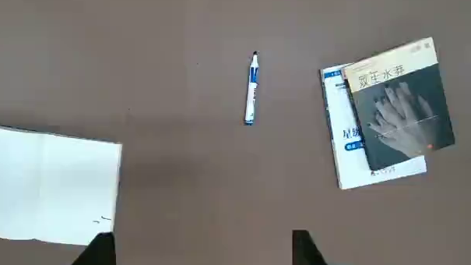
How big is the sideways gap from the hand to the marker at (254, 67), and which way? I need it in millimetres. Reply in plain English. 65 millimeters right, roughly.
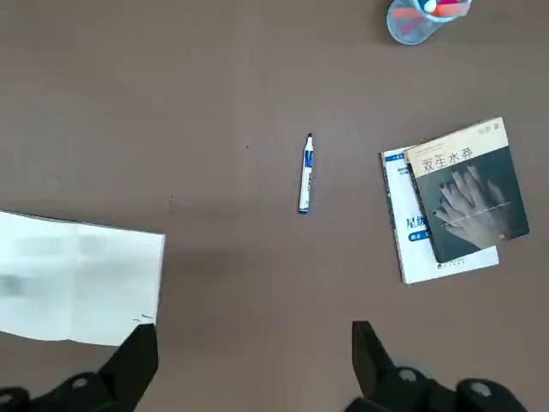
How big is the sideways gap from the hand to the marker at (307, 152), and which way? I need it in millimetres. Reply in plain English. 61 millimeters right, roughly.
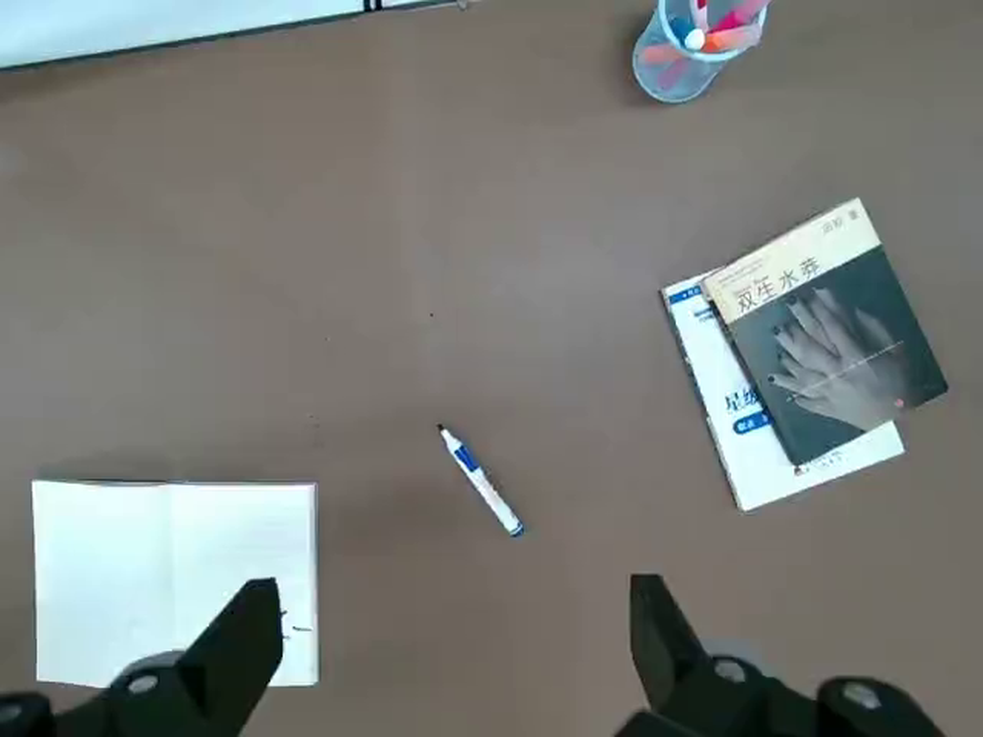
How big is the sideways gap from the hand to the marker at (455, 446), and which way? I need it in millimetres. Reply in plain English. 31 millimeters left, roughly.
